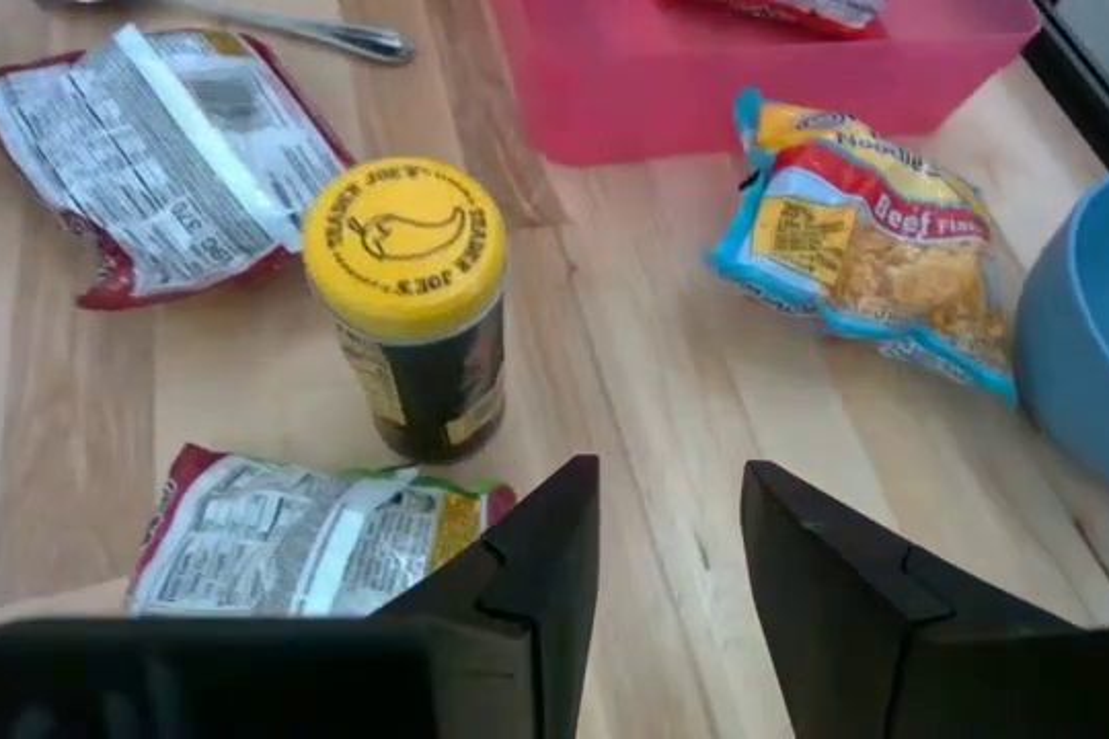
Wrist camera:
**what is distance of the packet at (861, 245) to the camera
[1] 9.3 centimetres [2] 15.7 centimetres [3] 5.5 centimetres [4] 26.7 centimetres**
[4] 26.7 centimetres

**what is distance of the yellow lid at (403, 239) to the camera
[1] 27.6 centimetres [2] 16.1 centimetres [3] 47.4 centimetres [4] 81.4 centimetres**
[2] 16.1 centimetres

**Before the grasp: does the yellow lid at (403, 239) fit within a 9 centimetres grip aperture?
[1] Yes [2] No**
[1] Yes

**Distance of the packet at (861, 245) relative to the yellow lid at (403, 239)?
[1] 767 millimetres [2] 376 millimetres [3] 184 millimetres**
[3] 184 millimetres

